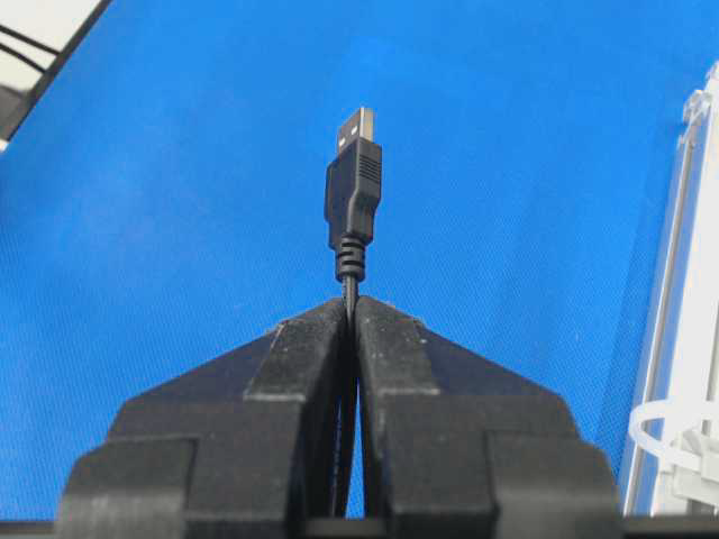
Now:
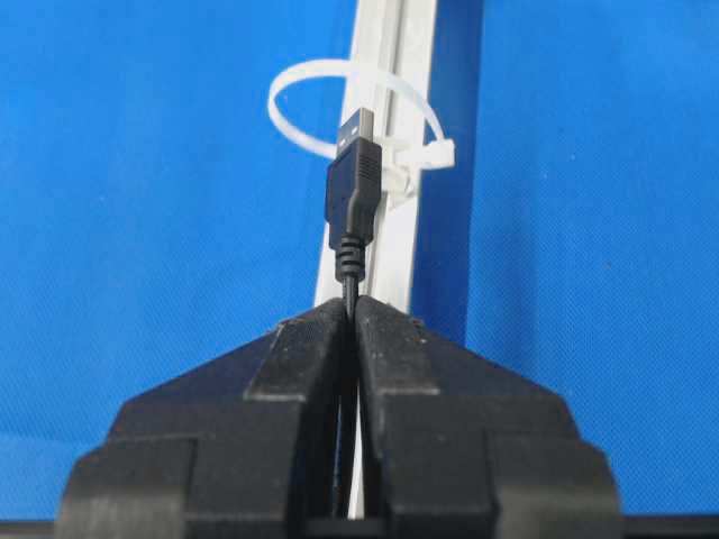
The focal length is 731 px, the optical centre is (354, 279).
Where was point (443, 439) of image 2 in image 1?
on the gripper
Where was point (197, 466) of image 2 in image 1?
on the gripper
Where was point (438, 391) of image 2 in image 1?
on the gripper
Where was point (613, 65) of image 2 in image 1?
out of view
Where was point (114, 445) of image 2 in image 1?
on the gripper
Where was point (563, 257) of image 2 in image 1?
out of view
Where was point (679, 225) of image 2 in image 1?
out of view
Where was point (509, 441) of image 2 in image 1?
on the gripper
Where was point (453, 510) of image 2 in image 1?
on the gripper
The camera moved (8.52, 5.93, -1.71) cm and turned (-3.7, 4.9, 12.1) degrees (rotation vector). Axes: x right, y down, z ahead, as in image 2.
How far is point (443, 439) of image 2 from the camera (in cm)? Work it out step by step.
Same point in image 1: it moves with the camera, so can't triangulate
Depth ≈ 8.5 cm
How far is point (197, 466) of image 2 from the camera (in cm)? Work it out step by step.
Same point in image 1: it moves with the camera, so can't triangulate
Depth ≈ 8.0 cm
